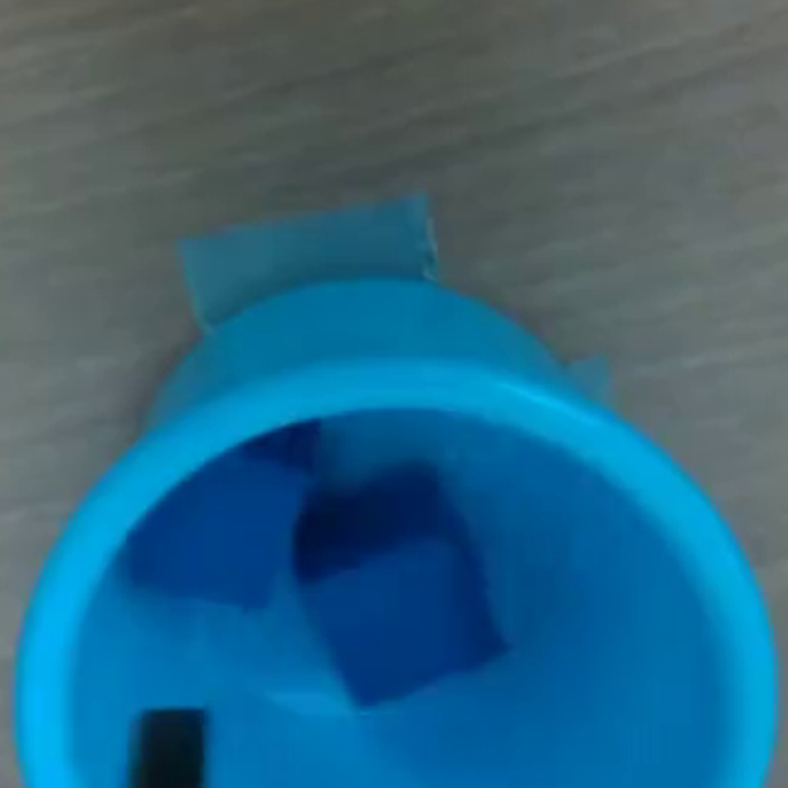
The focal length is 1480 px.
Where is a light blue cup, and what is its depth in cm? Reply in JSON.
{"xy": [618, 725], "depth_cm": 23.0}
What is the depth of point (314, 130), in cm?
25.2
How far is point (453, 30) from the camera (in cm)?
24.7
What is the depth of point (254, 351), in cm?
21.7
